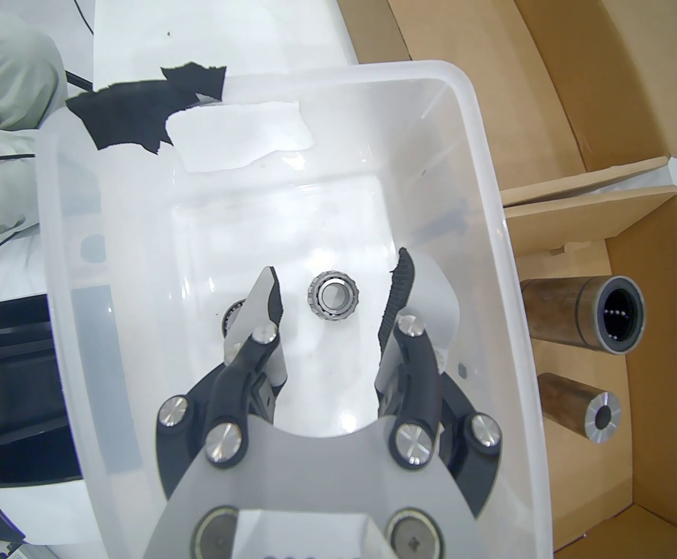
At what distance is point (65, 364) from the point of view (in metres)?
0.09

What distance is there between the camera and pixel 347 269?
201 millimetres

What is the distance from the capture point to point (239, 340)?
0.09 meters

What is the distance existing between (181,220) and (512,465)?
0.848 feet

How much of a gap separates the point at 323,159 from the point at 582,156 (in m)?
0.26

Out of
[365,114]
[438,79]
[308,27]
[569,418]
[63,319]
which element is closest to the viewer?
[63,319]

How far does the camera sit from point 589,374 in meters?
0.21

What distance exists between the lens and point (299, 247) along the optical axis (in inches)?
7.81

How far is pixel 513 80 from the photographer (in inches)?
8.87

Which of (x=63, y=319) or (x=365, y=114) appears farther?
(x=365, y=114)

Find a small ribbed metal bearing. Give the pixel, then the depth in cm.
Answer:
[332, 295], 19.2 cm

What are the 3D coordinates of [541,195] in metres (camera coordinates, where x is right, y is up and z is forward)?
(0.129, 0.046, 0.147)

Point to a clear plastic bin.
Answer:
[493, 223]

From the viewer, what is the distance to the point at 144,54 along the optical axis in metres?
0.20

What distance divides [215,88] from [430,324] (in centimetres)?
12.8

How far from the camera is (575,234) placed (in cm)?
19.0

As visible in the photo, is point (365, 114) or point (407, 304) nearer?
point (407, 304)

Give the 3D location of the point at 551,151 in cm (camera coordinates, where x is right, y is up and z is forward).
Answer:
(20.9, 11.3, 22.3)

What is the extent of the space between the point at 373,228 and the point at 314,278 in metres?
0.06
